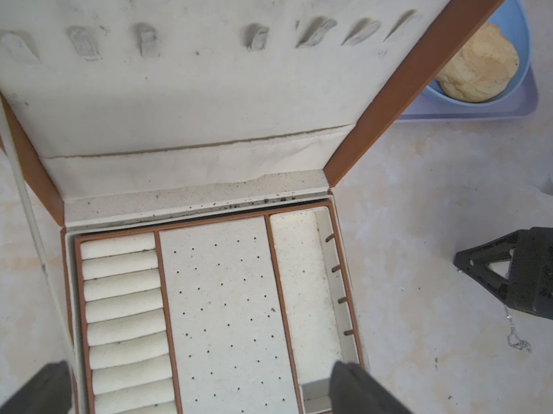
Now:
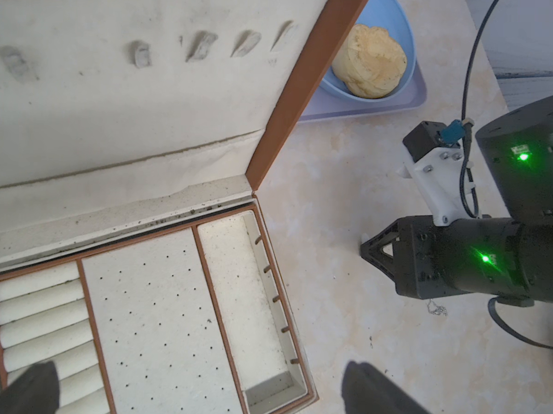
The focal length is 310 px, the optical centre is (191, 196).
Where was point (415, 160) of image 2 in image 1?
moved
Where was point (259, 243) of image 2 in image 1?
[330, 241]
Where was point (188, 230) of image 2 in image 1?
[260, 218]
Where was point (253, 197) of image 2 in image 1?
[329, 194]
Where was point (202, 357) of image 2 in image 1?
[263, 343]
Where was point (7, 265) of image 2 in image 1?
[94, 227]
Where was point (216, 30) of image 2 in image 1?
[334, 16]
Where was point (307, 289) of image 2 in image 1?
[372, 296]
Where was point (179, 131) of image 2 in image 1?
[269, 118]
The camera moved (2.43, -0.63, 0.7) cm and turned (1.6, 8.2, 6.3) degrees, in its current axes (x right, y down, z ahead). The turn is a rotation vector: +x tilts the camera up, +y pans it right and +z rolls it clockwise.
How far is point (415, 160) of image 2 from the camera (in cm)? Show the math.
In image 1: it moved, so can't triangulate
Estimated depth: about 27.8 cm
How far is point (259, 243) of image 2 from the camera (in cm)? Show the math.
In image 1: (330, 241)
Lens distortion: small
Corrected for the turn = (330, 241) rotated by (-1.6, -8.2, -6.3) degrees = (284, 235)
Parallax in x = 284 - 259 = 25 px
Pixels from centre = 284 - 191 = 93 px
Depth = (focal length * move right - pixels from centre * move ahead) / parallax = (310 * 2.43 - 93 * 0.7) / 25 = (753.3 - 65.1) / 25 = 688.2 / 25 = 27.5 cm
